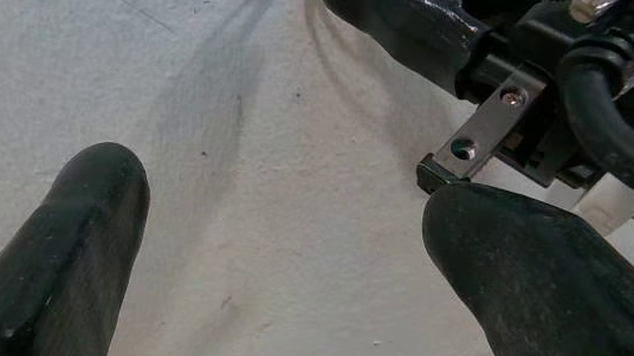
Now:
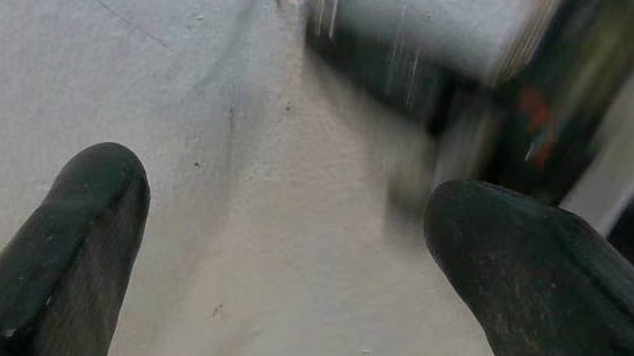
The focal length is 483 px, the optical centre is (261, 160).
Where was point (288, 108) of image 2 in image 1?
[297, 94]
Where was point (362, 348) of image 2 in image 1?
[373, 339]
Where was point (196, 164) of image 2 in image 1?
[204, 154]
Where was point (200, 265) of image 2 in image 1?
[208, 257]
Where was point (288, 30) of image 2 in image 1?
[297, 12]
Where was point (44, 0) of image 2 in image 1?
out of view
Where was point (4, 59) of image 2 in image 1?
[3, 46]
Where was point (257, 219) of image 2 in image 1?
[266, 209]
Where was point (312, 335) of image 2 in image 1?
[323, 327]
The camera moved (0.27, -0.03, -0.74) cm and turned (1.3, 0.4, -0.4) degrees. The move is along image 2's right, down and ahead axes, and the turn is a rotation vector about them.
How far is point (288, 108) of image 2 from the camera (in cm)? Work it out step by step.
Same point in image 1: (297, 94)
Lens distortion: small
With the camera's turn undone = (297, 94) rotated by (-1.3, -0.4, 0.4) degrees = (294, 105)
Disparity in x = 294 − 288 = 6 px, too small to triangulate
Depth ≈ 22.4 cm
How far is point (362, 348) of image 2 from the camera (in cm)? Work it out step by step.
Same point in image 1: (373, 339)
Lens distortion: small
With the camera's turn undone = (373, 339) rotated by (-1.3, -0.4, 0.4) degrees = (369, 352)
Disparity in x = 369 − 362 = 7 px, too small to triangulate
Depth ≈ 29.7 cm
